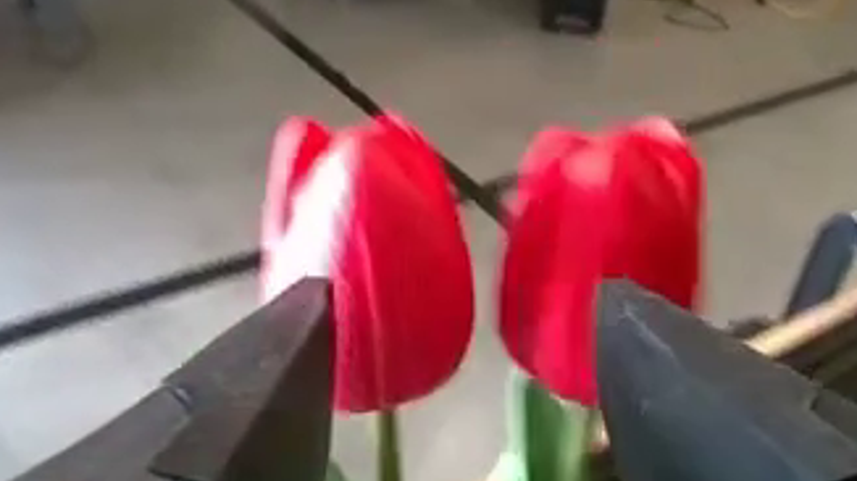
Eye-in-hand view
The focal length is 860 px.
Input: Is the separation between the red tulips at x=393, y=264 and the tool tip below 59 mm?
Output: Yes
